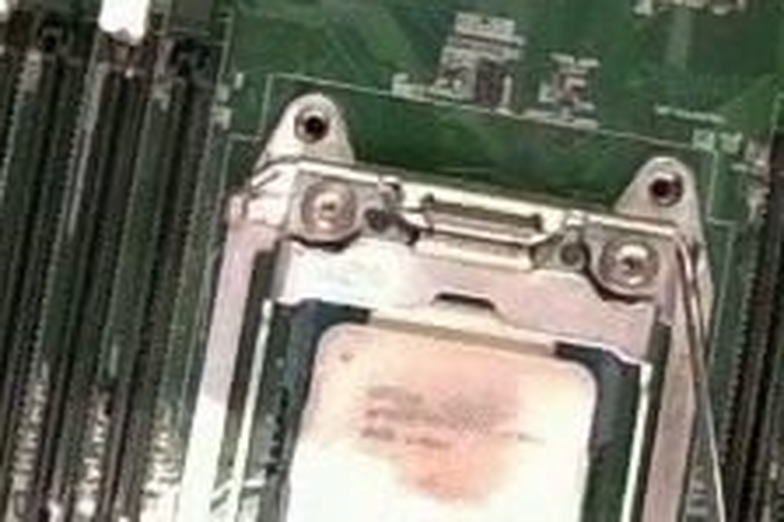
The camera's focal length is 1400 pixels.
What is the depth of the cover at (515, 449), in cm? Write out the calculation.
Real span ≈ 8.2 cm
Opposite edges: (197, 394), (722, 485)
Apparent span = sqrt((722 - 197)^2 + (485 - 394)^2) = 533 px
Depth = focal length * real span / apparent span = 1400 * 8.2 / 533 = 21.5 cm
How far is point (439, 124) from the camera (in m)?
0.22
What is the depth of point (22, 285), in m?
0.21
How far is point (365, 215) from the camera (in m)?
0.21
